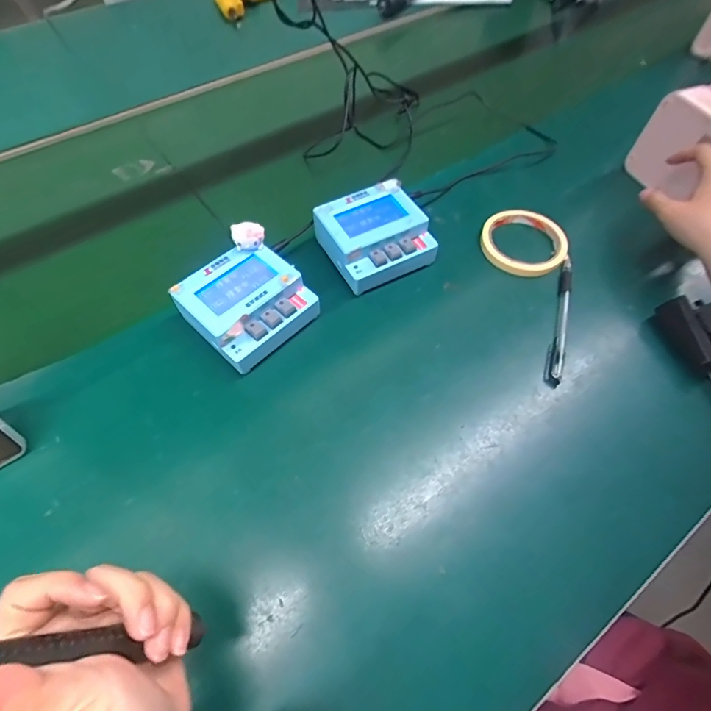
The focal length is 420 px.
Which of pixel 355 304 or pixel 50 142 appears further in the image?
pixel 50 142

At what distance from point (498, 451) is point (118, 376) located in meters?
0.346

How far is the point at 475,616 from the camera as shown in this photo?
0.305 m

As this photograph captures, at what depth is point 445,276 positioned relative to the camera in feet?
1.489

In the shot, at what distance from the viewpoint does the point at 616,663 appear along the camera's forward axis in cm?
39.9

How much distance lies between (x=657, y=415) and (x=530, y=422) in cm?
11.6

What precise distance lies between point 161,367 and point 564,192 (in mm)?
554

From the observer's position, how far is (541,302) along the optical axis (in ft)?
1.418

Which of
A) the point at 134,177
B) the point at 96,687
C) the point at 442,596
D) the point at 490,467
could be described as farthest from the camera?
the point at 134,177

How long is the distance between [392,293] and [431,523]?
23.0 centimetres

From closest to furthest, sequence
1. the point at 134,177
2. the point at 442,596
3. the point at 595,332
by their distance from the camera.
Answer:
the point at 442,596, the point at 595,332, the point at 134,177

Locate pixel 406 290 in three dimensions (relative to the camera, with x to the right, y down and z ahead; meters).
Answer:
(0.054, -0.070, 0.447)

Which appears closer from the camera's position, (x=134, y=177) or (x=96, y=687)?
(x=96, y=687)

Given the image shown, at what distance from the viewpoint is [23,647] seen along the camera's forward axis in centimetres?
17.7

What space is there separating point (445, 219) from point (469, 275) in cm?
10.0

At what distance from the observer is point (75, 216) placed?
565mm

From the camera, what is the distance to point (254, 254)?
0.409 metres

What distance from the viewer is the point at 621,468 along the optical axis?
0.356 meters

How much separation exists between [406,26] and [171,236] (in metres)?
0.685

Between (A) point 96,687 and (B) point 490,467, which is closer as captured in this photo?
(A) point 96,687

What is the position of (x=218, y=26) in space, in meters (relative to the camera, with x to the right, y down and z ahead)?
(-0.268, -0.646, 0.815)

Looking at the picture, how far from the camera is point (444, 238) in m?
0.496

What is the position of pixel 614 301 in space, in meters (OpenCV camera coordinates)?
(0.277, -0.058, 0.445)
